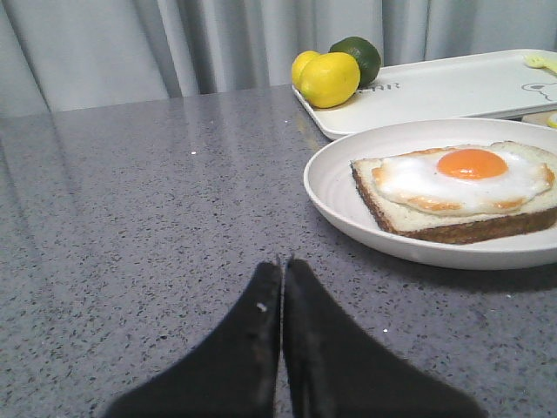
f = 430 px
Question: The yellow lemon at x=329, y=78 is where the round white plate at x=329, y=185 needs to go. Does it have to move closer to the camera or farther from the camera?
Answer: farther

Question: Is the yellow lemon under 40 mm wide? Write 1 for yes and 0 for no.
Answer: 0

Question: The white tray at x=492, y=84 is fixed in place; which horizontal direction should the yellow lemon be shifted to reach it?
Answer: right

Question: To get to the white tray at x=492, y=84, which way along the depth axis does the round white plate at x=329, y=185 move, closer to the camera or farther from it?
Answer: farther

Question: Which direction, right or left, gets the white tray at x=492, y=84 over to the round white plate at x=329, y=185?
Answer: left

